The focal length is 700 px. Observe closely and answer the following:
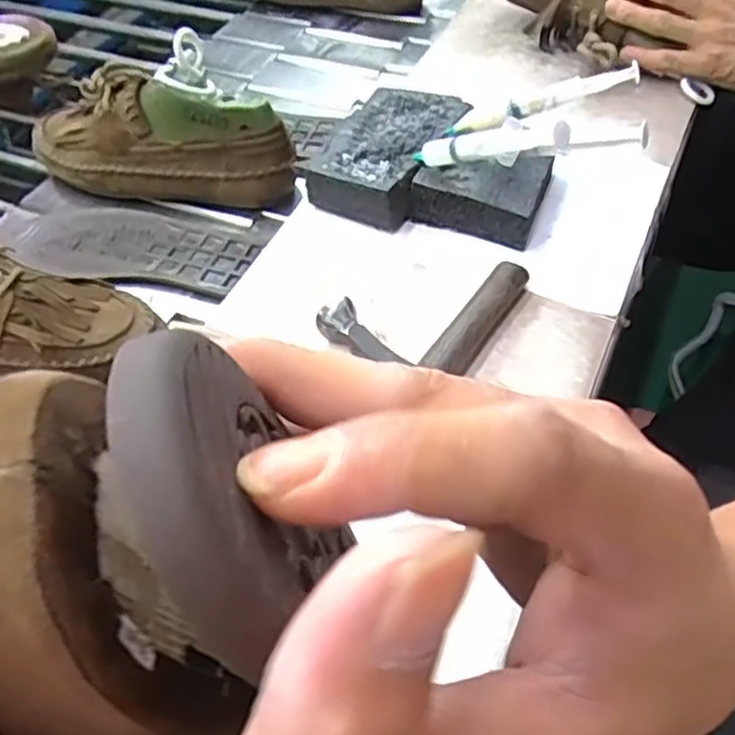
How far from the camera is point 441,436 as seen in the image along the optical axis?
113 mm

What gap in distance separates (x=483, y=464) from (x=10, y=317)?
45.7cm

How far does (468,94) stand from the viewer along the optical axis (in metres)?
0.656

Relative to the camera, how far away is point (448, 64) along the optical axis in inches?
26.38

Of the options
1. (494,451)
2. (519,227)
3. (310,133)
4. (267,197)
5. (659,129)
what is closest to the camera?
(494,451)

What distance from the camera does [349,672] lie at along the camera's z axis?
0.268 feet

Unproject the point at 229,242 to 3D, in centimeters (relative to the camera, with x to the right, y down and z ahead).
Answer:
(-11.3, -10.3, 59.9)

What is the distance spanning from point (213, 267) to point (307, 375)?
1.480 feet

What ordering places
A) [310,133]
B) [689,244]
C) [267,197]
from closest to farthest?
[267,197]
[310,133]
[689,244]

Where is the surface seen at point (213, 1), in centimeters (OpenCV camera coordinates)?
(-18.9, -45.5, 91.8)

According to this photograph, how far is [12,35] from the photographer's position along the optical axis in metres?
0.740

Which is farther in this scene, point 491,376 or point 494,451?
point 491,376

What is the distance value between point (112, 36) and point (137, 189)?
1.238ft

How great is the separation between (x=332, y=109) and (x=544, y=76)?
0.225m

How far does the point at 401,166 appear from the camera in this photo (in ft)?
1.658

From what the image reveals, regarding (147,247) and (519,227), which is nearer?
(519,227)

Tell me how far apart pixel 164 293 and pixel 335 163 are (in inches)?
6.94

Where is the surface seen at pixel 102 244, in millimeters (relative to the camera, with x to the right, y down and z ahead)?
(-224, -104, 626)

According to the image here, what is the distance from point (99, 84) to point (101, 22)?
336 mm

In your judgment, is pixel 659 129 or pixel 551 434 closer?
pixel 551 434

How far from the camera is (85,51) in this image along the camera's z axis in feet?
2.794

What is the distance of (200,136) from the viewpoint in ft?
1.987

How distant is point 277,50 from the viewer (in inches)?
32.41
